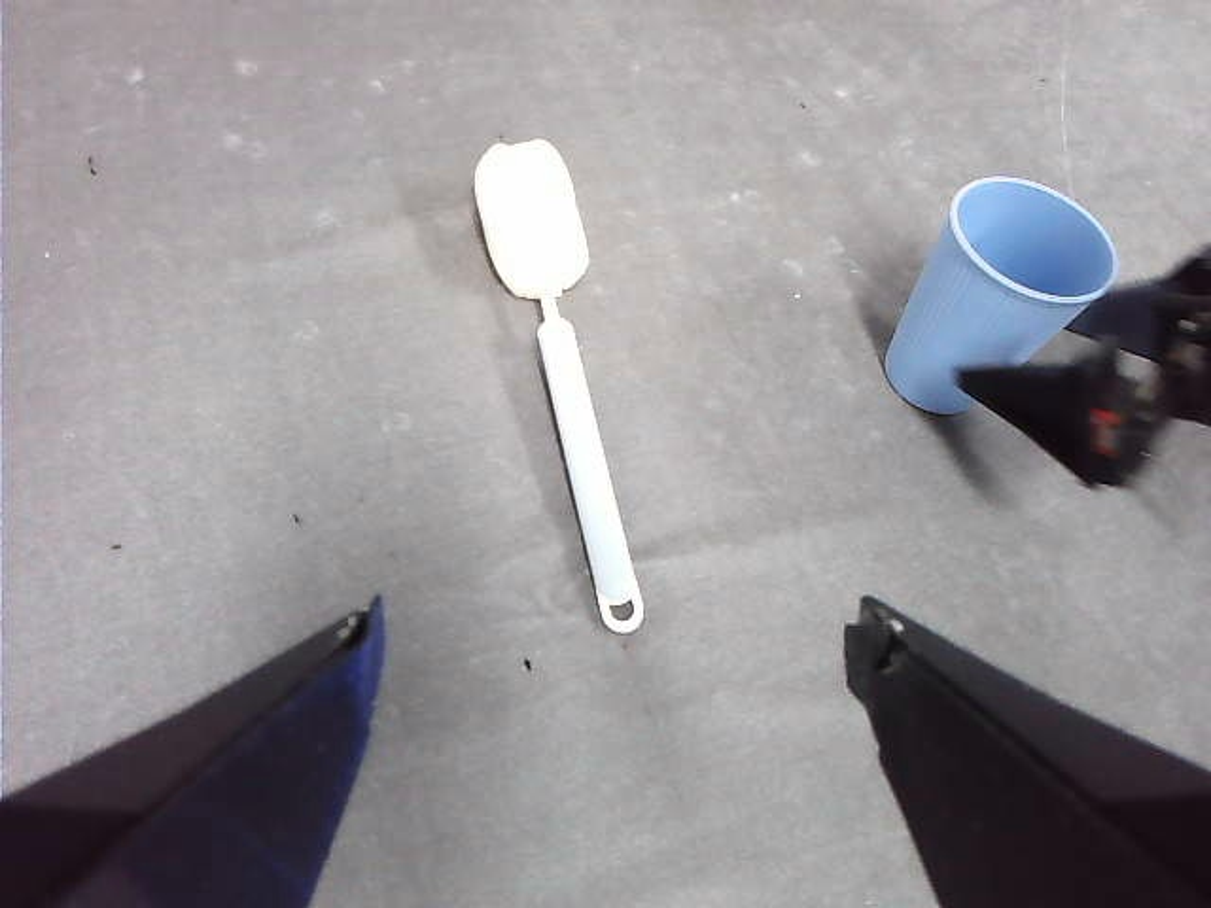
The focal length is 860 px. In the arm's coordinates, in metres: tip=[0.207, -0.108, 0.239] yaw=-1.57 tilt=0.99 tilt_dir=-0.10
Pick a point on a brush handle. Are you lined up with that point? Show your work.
Brush handle: pixel (598, 515)
Going straight down, the gripper lands at: (527, 892)
Offset right in the picture ≈ 0.022 m
Offset up in the picture ≈ 0.153 m
Picture right, in the arm's axes = (cos(yaw), sin(yaw)) = (cos(-1.57), sin(-1.57)) = (0.001, -1.000)
Picture up, in the arm's axes = (-sin(yaw), cos(yaw)) = (1.000, 0.001)
Move = offset right × picture right + offset up × picture up = 0.022 × (0.001, -1.000) + 0.153 × (1.000, 0.001) = (0.153, -0.022) m
Target = tip + move = (0.207, -0.108) + (0.153, -0.022) = (0.360, -0.130) m
Length of the move = √(0.153² + (-0.022)²) = 0.155 m
Lined up (within 0.02 m)? 0.155 ≥ 0.02, so no
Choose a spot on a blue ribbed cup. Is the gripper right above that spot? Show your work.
Blue ribbed cup: pixel (1018, 260)
Going straight down, the gripper lands at: (527, 892)
Offset right in the picture ≈ 0.228 m
Offset up in the picture ≈ 0.284 m
Picture right, in the arm's axes = (cos(yaw), sin(yaw)) = (cos(-1.57), sin(-1.57)) = (0.001, -1.000)
Picture up, in the arm's axes = (-sin(yaw), cos(yaw)) = (1.000, 0.001)
Move = offset right × picture right + offset up × picture up = 0.228 × (0.001, -1.000) + 0.284 × (1.000, 0.001) = (0.284, -0.228) m
Target = tip + move = (0.207, -0.108) + (0.284, -0.228) = (0.491, -0.336) m
Length of the move = √(0.284² + (-0.228)²) = 0.364 m
Lined up (within 0.02 m)? 0.364 ≥ 0.02, so no
